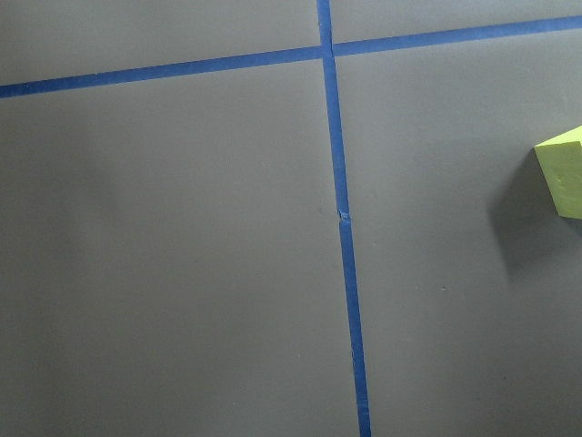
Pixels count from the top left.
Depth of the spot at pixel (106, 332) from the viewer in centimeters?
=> 36.3
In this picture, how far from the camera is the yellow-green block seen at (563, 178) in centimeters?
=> 31.9
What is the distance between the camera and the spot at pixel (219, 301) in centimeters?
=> 35.8
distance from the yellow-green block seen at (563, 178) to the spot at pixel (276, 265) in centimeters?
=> 23.1
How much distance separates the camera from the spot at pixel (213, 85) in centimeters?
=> 34.1
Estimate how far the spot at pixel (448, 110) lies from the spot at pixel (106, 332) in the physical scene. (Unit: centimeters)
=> 34.0
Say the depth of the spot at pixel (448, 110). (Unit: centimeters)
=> 33.9
